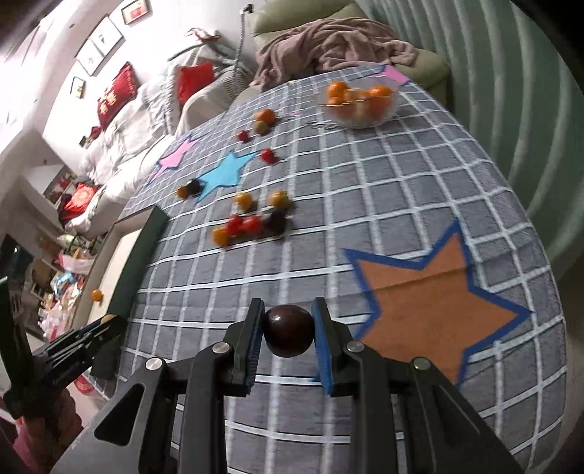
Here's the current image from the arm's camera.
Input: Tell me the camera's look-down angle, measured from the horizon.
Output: 48°
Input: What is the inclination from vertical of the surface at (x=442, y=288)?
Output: 89°
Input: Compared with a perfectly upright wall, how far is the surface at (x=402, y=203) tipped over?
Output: 90°
